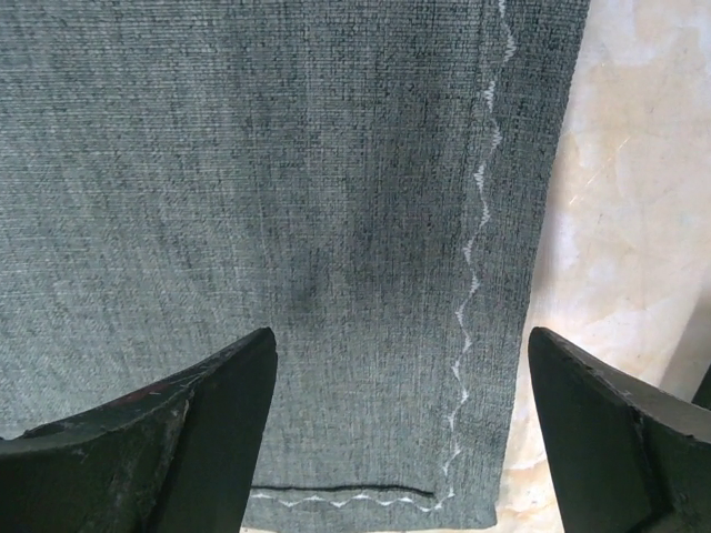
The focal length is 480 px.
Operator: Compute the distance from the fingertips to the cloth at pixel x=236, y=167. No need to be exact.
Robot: 70 millimeters away.
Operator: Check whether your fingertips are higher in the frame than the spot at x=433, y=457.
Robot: Yes.
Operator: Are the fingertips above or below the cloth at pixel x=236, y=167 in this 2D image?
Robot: The fingertips appear below the cloth at pixel x=236, y=167 in the 2D image.
